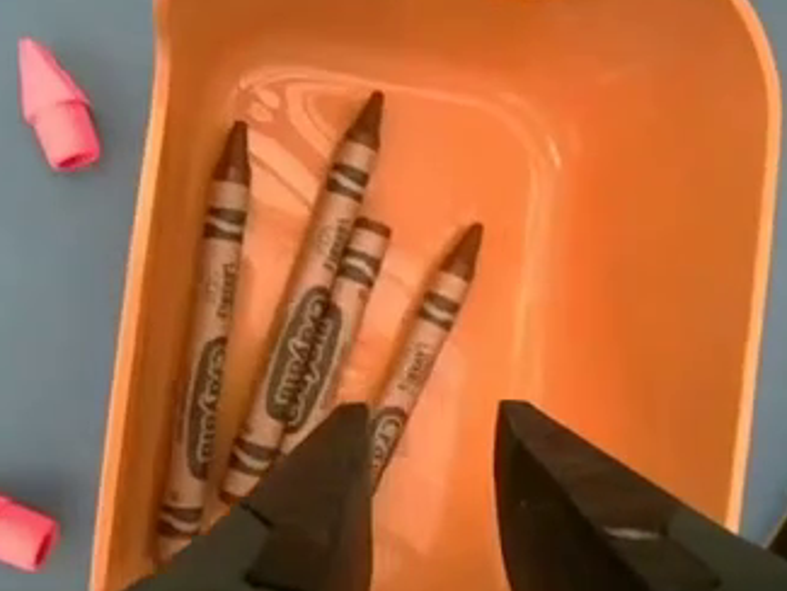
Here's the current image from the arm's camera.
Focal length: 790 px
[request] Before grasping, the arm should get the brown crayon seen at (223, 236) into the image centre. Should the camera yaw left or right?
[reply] left
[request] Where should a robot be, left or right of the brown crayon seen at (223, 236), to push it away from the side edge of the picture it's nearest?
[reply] left
